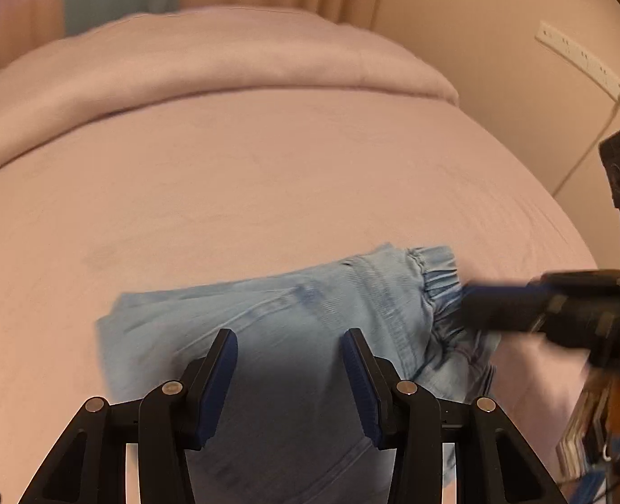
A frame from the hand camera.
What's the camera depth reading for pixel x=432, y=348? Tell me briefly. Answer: Depth: 14.8 cm.
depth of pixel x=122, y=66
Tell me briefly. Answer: That's 26.9 cm.
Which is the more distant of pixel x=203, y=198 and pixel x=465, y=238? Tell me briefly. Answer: That's pixel x=465, y=238.
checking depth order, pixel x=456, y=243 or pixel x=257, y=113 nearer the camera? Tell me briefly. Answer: I'd say pixel x=456, y=243.
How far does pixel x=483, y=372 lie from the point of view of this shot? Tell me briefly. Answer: Maybe 14.6 cm.
